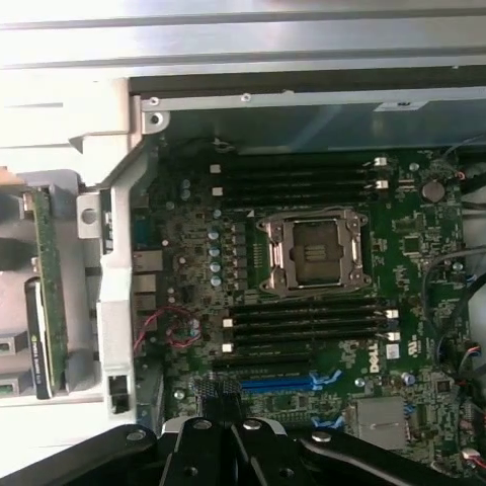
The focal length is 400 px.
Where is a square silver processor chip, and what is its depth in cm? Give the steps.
Position in the image: (379, 415)
Edge pixels: (358, 425), (405, 422)
Apparent span = √((405 − 358)² + (425 − 422)²) = 47 px
Real span ≈ 4.3 cm
Distance = focal length × real span ÷ apparent span = 400 × 4.3 ÷ 47 = 36.6 cm
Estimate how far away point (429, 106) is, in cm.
25.9
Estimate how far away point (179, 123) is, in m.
0.253
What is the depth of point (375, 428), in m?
0.355
